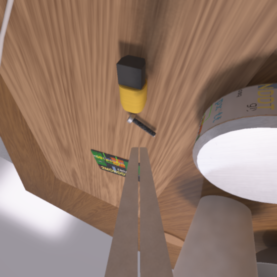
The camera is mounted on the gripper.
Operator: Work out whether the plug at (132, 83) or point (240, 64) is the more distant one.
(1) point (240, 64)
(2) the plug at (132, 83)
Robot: (2)
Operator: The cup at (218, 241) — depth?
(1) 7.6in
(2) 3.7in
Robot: (1)
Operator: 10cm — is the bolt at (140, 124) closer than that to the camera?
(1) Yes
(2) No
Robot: (2)
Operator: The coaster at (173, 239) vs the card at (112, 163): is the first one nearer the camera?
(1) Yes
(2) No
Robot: (2)
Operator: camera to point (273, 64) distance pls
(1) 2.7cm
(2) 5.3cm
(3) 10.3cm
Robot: (3)
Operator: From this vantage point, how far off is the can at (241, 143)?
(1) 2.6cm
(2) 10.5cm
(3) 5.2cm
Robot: (2)
